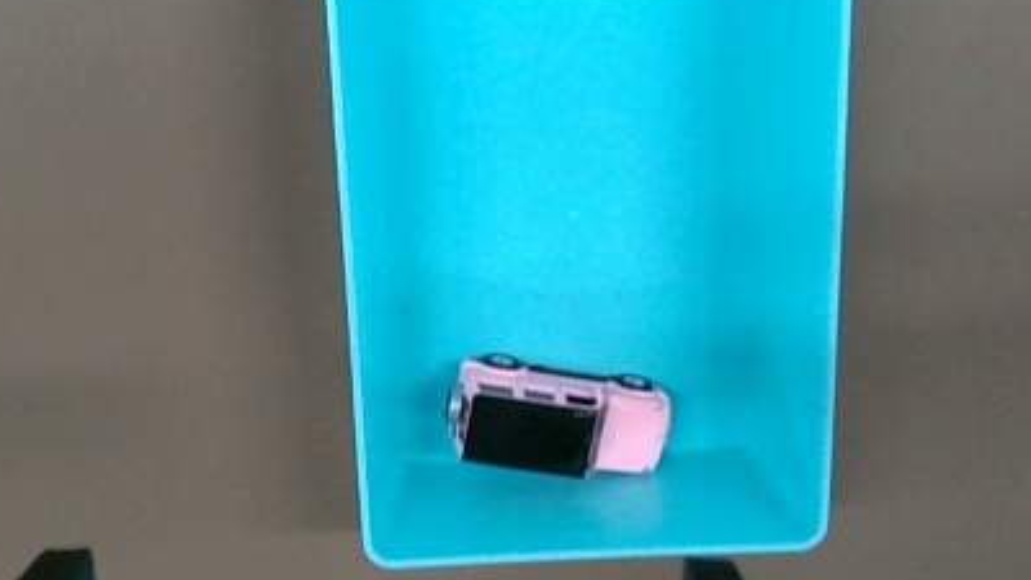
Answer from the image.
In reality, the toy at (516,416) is 0.05 m wide.
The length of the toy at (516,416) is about 0.12 m.
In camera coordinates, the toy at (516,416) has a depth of 0.52 m.
